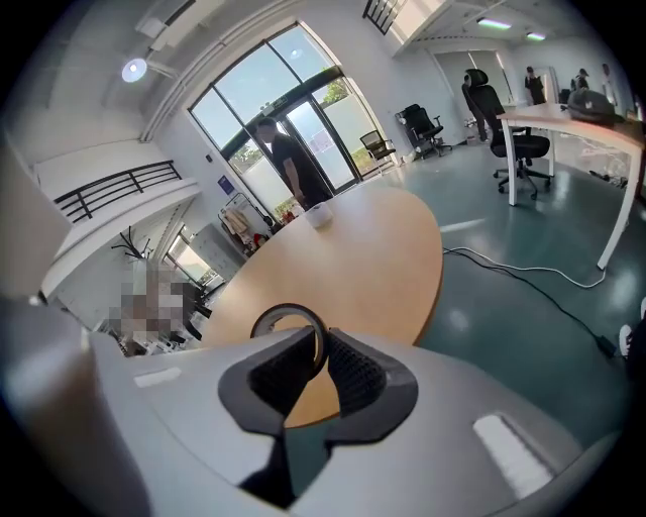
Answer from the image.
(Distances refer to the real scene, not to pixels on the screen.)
If I drew a straight line from the spot at pixel (383, 332) to the spot at pixel (392, 283), how long would it be? 0.09 m
If I drew a straight line from the spot at pixel (429, 195) to the spot at pixel (266, 167), how long would it be? 3.64 m
If I drew a straight line from the spot at pixel (362, 180) to the spot at pixel (222, 329), how long would it be? 4.10 m
From the camera's point of view, which is nearer: the spot at pixel (362, 180) or the spot at pixel (429, 195)? The spot at pixel (429, 195)
The spot at pixel (222, 329) is how far from the camera? 0.46 m
camera to the spot at pixel (383, 332) distance pls 0.20 m
